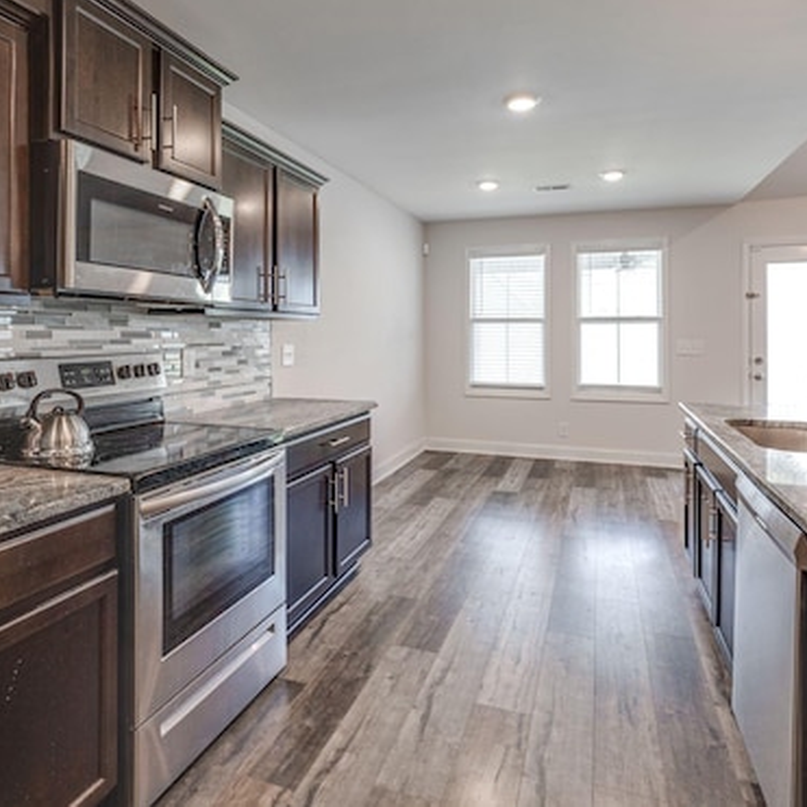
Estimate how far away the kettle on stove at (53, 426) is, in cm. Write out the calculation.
Opposite edges: (57, 388), (58, 465)
Real span ≈ 22.7 cm
Span in pixels = √((58 - 57)² + (465 - 388)²) = 77 px
Focal length ≈ 610 px
Distance from the camera = focal length · real span / span in pixels = 610 · 22.7 / 77 = 179.8 cm
